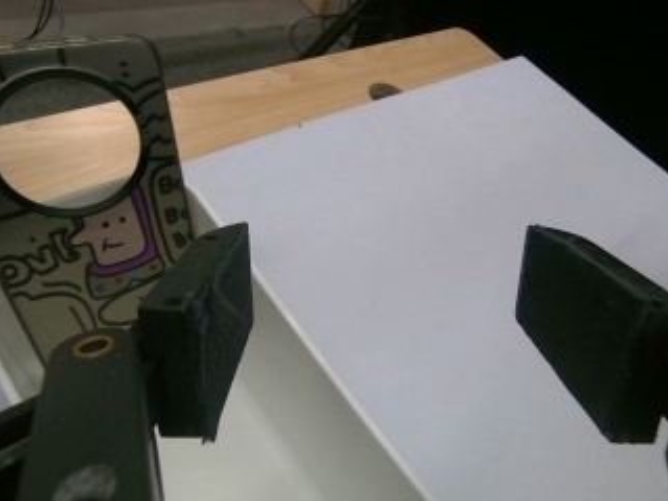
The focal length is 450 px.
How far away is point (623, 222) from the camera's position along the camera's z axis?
1.529 feet

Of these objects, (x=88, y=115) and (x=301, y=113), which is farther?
(x=301, y=113)

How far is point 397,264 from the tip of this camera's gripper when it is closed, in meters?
0.242

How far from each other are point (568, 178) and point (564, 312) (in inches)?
17.83

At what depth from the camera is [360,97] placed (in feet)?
1.636

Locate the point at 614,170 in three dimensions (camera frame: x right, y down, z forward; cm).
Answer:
(32.7, -9.3, 52.0)

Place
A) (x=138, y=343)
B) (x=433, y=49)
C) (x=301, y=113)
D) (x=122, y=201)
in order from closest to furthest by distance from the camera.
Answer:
(x=138, y=343)
(x=122, y=201)
(x=301, y=113)
(x=433, y=49)

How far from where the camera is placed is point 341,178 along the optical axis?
0.386 m

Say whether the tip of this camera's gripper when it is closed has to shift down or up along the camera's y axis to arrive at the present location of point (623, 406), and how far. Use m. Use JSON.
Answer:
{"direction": "down", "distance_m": 0.024}

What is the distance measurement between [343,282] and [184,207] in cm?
14.5

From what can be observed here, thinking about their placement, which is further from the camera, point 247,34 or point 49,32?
point 247,34

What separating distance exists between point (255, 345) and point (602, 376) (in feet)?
0.562

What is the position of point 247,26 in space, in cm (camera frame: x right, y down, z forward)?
(-33.0, -85.6, 172.7)

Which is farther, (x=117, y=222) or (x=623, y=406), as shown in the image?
(x=117, y=222)

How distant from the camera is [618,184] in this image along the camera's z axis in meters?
0.502

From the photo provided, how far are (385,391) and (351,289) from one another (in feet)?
0.247

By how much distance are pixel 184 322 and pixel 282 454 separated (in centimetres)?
20.2

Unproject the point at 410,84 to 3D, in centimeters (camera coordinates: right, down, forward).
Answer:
(9.2, -19.9, 54.2)

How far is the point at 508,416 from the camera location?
11.90 inches

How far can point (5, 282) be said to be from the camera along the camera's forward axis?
0.173m

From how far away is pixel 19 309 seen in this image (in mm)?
181

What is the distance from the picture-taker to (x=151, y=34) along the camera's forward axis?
1539mm

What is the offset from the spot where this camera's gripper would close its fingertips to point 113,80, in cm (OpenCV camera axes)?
(-9.2, -6.4, 5.5)

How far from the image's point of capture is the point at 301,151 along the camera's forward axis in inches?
15.41

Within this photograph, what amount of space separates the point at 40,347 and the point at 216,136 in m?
0.254

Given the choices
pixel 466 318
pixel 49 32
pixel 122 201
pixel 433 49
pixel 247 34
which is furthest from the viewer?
pixel 247 34

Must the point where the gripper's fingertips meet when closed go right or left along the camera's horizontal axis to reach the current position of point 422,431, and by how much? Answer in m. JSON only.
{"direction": "right", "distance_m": 0.044}
